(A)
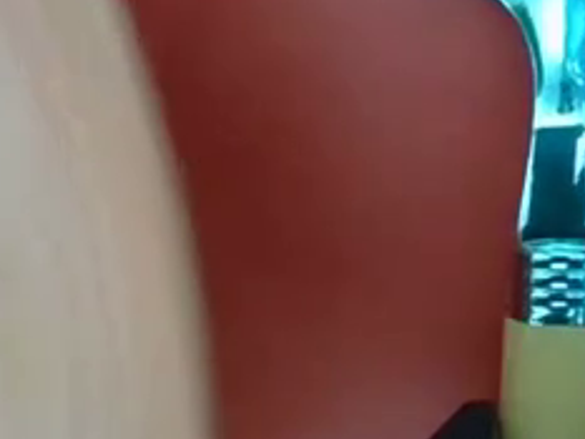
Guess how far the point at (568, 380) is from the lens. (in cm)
9.5
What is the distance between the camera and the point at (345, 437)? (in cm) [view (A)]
11.6
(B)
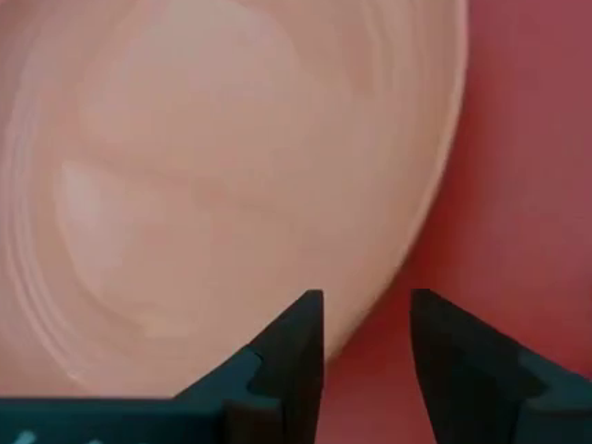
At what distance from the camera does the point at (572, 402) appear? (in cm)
5.4
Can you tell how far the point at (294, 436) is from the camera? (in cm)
6.5
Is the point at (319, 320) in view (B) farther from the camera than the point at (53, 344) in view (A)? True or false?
false
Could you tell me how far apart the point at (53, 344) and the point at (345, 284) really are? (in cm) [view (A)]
4.3
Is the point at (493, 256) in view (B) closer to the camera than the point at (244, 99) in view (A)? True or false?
false
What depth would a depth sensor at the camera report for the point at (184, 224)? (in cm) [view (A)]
11.6
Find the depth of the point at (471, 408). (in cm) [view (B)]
6.9
